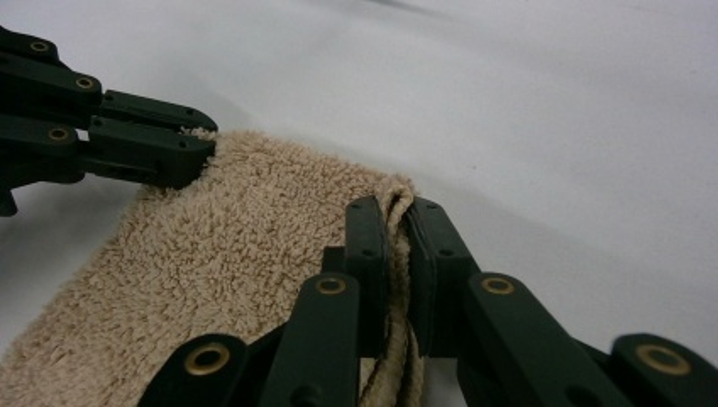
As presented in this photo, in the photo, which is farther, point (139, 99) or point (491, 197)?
point (139, 99)

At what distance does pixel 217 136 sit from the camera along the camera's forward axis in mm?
137

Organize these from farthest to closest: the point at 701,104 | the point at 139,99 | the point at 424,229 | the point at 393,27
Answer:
the point at 393,27 > the point at 139,99 > the point at 701,104 > the point at 424,229

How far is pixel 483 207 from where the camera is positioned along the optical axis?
0.372 ft

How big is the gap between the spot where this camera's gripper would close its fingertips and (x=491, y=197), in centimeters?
3.4

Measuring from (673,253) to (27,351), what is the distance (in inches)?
7.23

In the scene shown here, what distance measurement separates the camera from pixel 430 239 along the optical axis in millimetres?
78

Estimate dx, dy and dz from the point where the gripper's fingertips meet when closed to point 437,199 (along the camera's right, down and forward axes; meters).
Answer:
(0.017, -0.008, 0.007)

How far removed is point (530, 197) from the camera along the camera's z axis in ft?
0.360

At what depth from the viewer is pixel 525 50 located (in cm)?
13.2

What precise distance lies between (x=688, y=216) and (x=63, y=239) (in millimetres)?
240

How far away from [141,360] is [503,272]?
10.1cm

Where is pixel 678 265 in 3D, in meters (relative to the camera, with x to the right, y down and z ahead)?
(0.080, 0.015, 0.091)

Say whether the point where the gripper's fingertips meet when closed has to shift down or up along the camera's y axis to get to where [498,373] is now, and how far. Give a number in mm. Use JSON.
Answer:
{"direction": "down", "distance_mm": 19}

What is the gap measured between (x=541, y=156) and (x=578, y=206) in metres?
0.019

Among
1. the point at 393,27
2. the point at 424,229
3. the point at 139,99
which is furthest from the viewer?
the point at 393,27

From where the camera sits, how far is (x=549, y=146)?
11.4 cm

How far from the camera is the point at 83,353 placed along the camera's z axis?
0.332 ft

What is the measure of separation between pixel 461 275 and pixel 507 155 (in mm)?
61

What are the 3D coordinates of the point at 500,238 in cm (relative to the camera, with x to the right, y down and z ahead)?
(4.2, 1.0, 10.8)

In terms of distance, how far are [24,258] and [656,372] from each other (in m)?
0.240

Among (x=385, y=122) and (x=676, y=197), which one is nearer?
(x=676, y=197)

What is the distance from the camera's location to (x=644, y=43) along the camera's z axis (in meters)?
0.118

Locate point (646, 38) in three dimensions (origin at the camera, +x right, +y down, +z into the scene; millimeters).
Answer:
(93, -54, 119)

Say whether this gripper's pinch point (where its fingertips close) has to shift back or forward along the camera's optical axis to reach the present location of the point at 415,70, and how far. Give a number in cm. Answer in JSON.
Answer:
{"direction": "forward", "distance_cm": 3.3}

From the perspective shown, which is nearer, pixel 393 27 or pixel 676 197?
pixel 676 197

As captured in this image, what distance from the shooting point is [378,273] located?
0.236 feet
